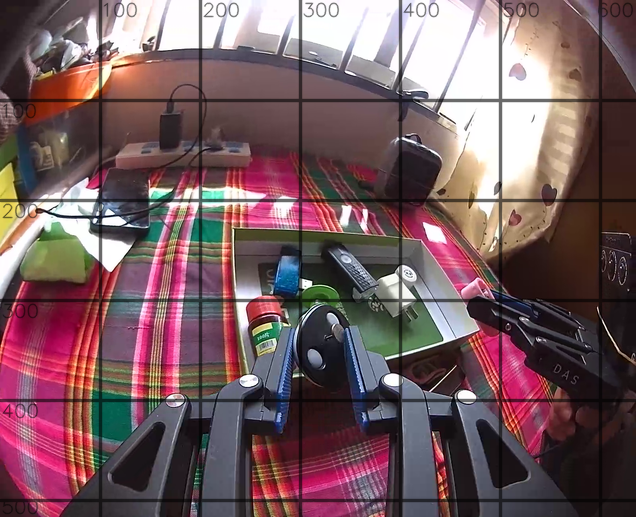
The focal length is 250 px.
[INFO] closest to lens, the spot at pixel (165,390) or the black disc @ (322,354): The black disc @ (322,354).
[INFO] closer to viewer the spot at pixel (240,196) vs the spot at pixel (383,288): The spot at pixel (383,288).
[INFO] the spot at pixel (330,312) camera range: 12.6 cm.
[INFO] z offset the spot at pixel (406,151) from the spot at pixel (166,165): 5.6 cm.
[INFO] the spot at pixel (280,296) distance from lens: 22.2 cm.
